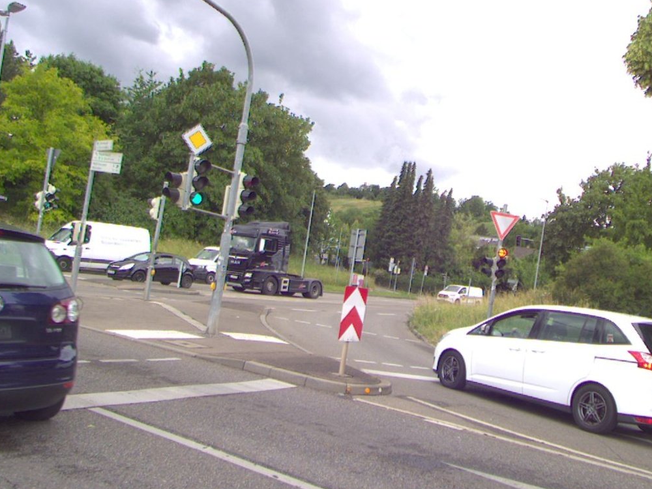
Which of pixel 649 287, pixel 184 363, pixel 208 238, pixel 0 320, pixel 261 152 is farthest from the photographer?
pixel 261 152

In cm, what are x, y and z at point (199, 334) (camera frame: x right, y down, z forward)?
(-240, 167, 1258)

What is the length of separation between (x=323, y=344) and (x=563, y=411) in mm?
6848

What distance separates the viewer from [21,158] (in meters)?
49.1

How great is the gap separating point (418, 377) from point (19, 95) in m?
48.2

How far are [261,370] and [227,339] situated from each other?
3.54m

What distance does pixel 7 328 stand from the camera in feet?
14.0

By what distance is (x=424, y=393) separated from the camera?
30.9 feet

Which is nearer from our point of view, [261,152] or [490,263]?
[261,152]

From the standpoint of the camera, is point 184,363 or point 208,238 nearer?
point 184,363

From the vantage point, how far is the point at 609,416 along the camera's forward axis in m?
7.98

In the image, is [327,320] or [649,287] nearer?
[327,320]

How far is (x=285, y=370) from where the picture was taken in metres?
8.88

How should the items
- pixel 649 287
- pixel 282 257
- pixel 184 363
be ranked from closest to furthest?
pixel 184 363
pixel 649 287
pixel 282 257

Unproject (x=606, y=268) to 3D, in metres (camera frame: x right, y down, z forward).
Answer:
(11.68, 0.97, 25.76)

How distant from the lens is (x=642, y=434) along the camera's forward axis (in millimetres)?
8714

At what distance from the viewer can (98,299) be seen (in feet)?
16.1

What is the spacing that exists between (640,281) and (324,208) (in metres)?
49.8

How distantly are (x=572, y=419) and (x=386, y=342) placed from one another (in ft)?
30.4

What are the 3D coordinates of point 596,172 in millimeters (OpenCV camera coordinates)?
(19558, -5063, 45080)

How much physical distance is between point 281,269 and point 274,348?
22.5 metres

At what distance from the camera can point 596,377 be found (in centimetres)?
827

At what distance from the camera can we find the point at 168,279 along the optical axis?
29690mm
